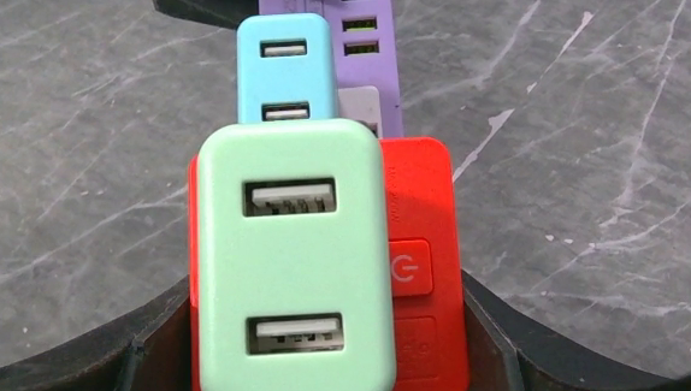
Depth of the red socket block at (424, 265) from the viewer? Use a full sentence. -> The red socket block at (424, 265) has a depth from the camera of 0.114 m.
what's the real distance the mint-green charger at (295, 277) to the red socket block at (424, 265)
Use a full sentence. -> The 3D distance between the mint-green charger at (295, 277) and the red socket block at (424, 265) comes to 0.033 m.
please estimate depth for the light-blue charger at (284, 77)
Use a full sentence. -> Measured from the camera, the light-blue charger at (284, 77) is 0.138 m away.
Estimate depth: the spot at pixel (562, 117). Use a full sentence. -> In this image, the depth of the spot at pixel (562, 117) is roughly 0.350 m.
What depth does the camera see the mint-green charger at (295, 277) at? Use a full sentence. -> From the lens, the mint-green charger at (295, 277) is about 0.095 m away.
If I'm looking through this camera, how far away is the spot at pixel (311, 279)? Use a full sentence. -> The camera sees the spot at pixel (311, 279) at a depth of 0.095 m.
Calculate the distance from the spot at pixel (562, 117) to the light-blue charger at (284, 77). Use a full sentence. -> Going straight from the spot at pixel (562, 117) to the light-blue charger at (284, 77) covers 0.268 m.
